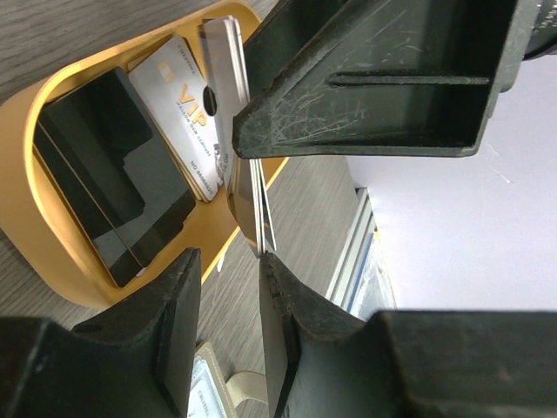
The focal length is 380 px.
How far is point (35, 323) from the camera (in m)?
0.033
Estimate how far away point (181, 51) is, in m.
0.216
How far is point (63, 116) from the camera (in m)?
0.154
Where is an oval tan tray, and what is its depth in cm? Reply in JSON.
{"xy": [27, 208], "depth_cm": 11.4}
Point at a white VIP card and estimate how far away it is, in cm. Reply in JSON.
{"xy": [165, 78], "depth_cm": 20.4}
